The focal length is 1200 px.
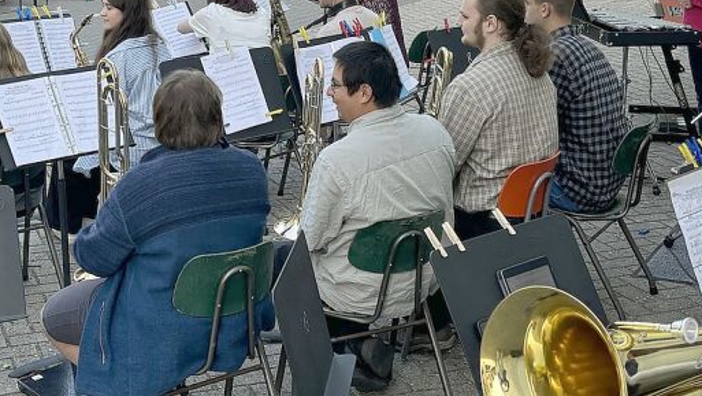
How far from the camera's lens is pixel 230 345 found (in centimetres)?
410

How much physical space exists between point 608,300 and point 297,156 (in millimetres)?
2210

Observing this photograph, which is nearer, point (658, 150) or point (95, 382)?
point (95, 382)

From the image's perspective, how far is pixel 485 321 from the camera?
2997 mm

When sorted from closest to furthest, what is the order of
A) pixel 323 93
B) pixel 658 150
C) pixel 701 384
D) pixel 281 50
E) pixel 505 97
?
1. pixel 701 384
2. pixel 505 97
3. pixel 323 93
4. pixel 281 50
5. pixel 658 150

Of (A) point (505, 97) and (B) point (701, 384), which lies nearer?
(B) point (701, 384)

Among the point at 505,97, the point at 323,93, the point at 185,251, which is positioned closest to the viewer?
the point at 185,251

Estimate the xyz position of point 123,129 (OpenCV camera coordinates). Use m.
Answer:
(-0.98, -0.30, 5.16)

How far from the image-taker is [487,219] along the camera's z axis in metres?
5.10

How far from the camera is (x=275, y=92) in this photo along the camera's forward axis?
6.04 m

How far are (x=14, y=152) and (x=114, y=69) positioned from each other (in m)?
0.58

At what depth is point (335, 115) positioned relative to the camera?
21.1ft

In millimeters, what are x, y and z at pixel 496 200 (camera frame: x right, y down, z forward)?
(596, 11, 4986)

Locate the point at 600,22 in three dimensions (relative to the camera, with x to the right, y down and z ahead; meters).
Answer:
(1.54, -1.09, 7.53)

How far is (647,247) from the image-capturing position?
660cm

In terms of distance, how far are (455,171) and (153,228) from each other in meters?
1.47

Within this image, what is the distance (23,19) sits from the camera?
6.61 m

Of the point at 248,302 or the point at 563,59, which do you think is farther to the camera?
the point at 563,59

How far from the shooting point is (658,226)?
6947mm

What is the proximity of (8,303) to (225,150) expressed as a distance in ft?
3.21

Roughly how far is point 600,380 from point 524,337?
195mm

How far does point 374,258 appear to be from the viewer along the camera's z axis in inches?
174

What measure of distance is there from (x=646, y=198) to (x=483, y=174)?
2752 mm
